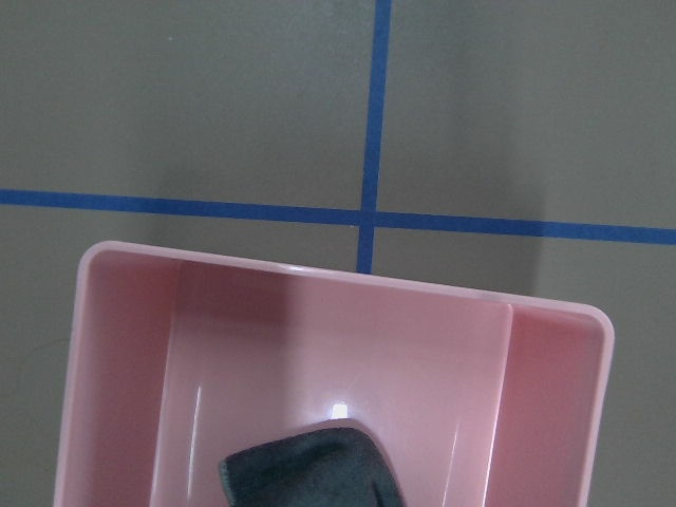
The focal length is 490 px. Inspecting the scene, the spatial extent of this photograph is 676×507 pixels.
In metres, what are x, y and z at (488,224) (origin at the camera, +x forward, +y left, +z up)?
(0.322, -0.098, 0.018)

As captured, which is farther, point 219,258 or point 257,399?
point 257,399

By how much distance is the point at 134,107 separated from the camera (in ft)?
1.068

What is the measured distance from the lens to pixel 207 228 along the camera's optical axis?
0.327 m

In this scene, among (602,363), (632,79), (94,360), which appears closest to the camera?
(602,363)

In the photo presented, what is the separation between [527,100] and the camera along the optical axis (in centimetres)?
31.7

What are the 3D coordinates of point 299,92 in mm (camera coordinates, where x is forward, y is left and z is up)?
(322, 26, 105)

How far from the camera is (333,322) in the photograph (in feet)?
1.065

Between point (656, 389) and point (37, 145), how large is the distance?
0.445m

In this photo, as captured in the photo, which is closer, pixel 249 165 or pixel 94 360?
pixel 94 360

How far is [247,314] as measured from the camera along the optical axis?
326mm

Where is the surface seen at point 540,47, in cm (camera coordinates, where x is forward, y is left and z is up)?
(31.6, -13.0, 13.3)

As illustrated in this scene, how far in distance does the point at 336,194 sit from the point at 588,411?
189 millimetres

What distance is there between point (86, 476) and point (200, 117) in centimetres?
22.1

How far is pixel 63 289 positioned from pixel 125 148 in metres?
0.105

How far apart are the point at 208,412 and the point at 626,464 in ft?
0.928

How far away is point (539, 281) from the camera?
1.057ft

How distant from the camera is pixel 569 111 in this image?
1.040ft

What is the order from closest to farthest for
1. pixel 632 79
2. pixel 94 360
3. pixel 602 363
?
pixel 602 363
pixel 94 360
pixel 632 79

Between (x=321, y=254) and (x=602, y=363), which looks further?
(x=321, y=254)

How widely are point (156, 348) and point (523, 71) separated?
0.969 ft

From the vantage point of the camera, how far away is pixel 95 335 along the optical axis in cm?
24.0

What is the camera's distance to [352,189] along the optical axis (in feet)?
1.061
